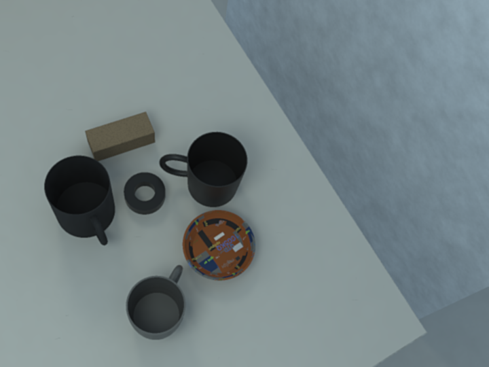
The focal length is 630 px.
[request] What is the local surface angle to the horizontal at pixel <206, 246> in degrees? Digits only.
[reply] 0
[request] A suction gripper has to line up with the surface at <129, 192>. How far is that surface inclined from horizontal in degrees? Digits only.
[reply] 0
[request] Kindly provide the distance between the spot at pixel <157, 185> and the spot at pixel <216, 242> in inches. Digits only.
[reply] 5.1
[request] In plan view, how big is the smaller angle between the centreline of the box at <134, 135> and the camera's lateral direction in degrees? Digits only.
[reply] 24
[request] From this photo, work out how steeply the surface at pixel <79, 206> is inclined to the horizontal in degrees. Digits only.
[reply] 0
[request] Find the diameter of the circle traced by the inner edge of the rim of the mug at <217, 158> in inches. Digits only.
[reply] 3.4
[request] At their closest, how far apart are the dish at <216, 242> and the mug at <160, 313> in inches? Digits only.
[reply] 0.7
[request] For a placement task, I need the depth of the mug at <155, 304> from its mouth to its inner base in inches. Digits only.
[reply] 3.1
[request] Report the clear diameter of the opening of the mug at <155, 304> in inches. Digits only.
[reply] 3.0
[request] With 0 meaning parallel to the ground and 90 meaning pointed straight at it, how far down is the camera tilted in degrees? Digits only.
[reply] 67
